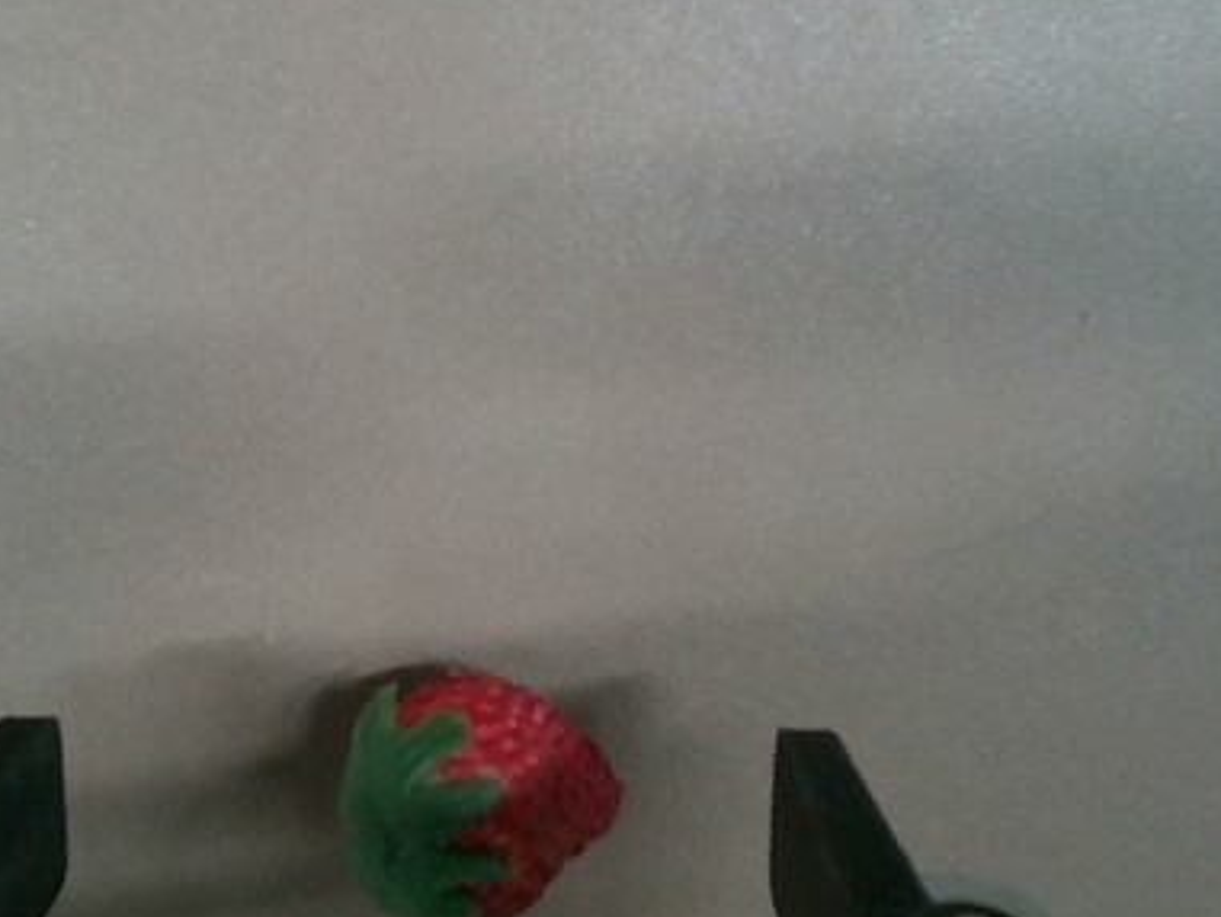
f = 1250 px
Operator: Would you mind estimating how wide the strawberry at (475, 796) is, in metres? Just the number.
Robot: 0.03
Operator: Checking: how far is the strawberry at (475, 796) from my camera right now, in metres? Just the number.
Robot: 0.15
